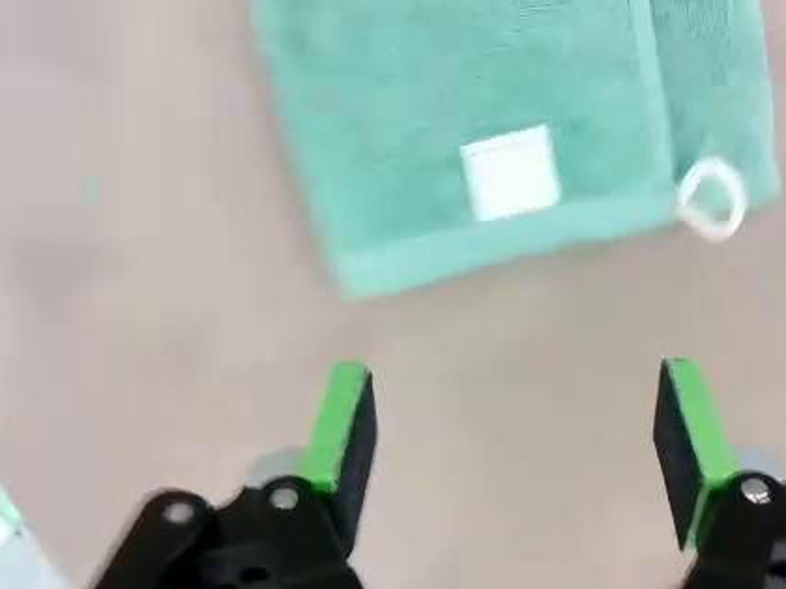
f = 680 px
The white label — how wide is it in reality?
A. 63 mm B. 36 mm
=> B. 36 mm
